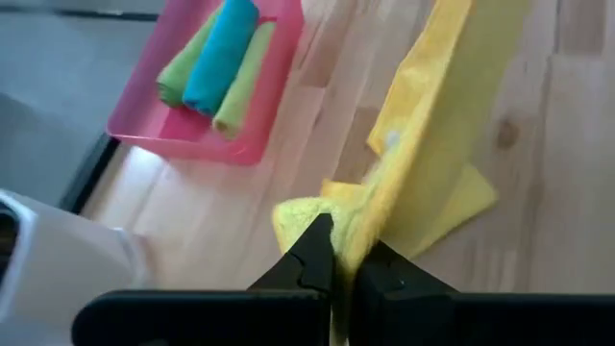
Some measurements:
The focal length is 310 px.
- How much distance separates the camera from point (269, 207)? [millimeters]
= 337
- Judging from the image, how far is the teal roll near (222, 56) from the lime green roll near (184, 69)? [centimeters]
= 6.0
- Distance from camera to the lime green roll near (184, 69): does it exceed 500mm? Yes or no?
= No.
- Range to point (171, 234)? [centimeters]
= 35.6
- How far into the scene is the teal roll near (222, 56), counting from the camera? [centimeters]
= 37.0
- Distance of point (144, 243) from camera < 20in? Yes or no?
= Yes.
